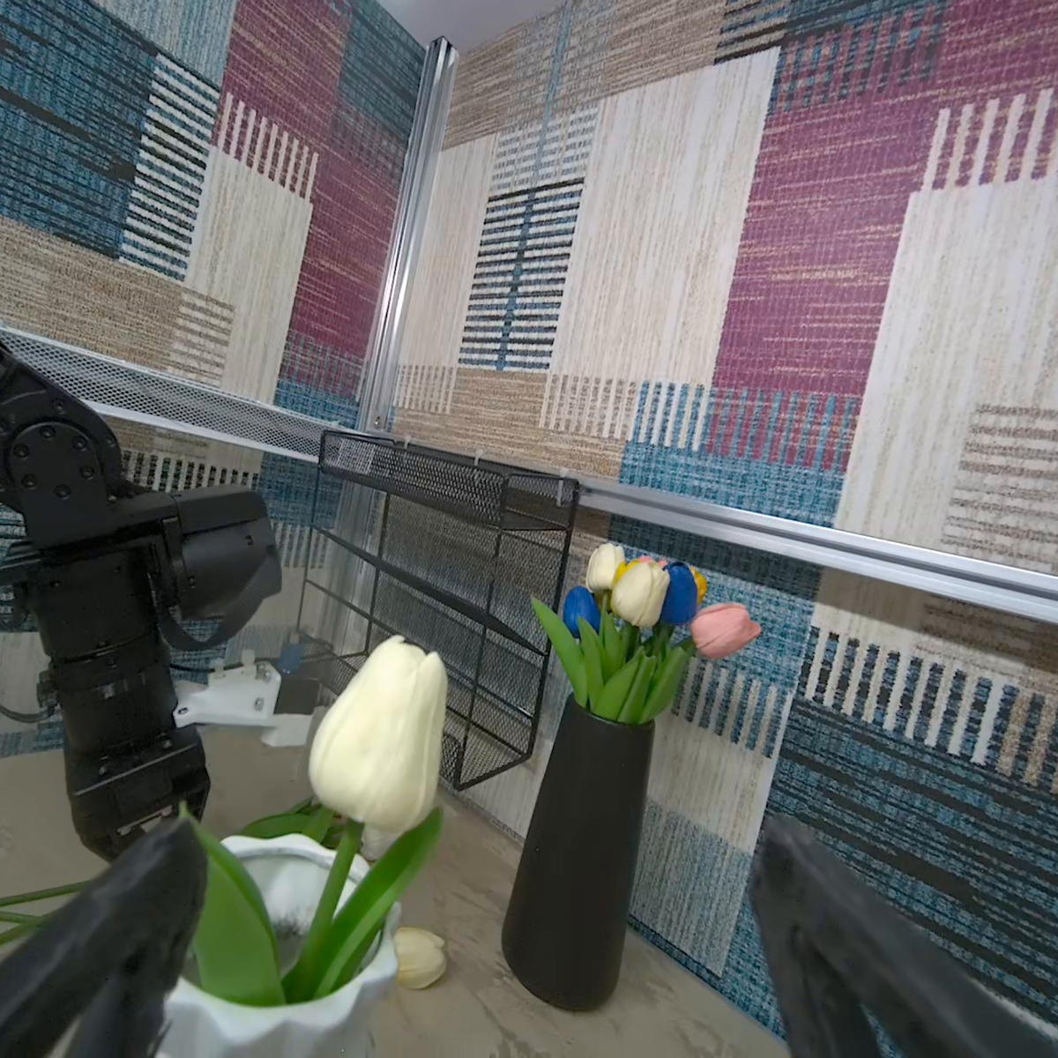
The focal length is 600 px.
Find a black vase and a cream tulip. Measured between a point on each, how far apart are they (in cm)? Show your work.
Black vase: pixel (566, 916), depth ~ 46.3 cm
Cream tulip: pixel (637, 600), depth ~ 42.3 cm
Offset across the image ~ 23.8 cm
Depth offset = 46.3 - 42.3 = 4.0 cm
Straight-line distance = sqrt(offset across the image**2 + depth offset**2) = sqrt(23.8**2 + 4.0**2) = 24.1 cm
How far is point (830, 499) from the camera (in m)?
0.53
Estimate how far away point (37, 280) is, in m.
0.61
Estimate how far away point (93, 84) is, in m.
0.61
